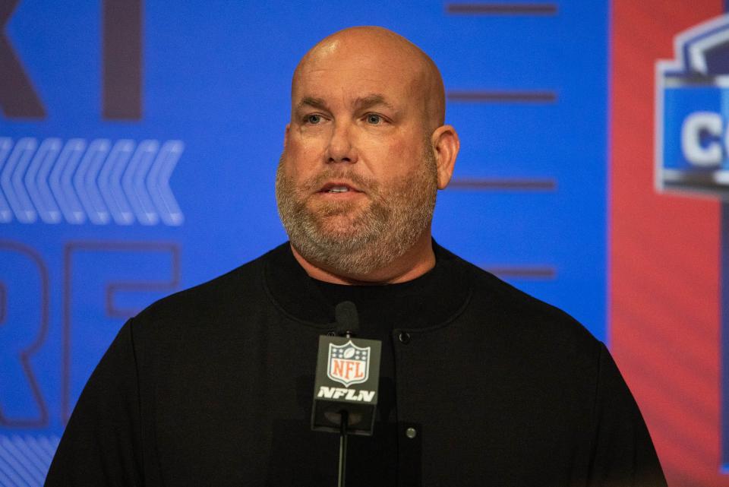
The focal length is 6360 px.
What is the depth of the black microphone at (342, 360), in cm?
609.6
